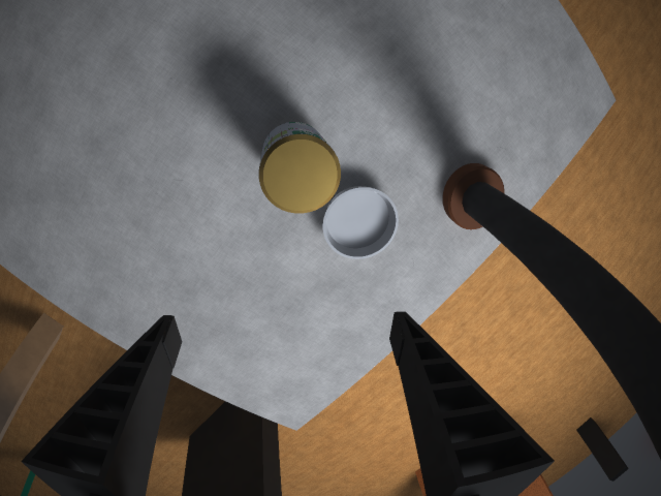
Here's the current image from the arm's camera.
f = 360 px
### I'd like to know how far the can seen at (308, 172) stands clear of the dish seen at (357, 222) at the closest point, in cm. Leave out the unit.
3.2

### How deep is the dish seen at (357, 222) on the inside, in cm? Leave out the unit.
1.7

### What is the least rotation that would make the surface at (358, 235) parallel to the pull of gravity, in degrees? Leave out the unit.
90

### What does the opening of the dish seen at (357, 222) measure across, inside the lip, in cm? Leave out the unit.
8.9

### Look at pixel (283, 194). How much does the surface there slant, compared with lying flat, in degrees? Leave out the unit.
0

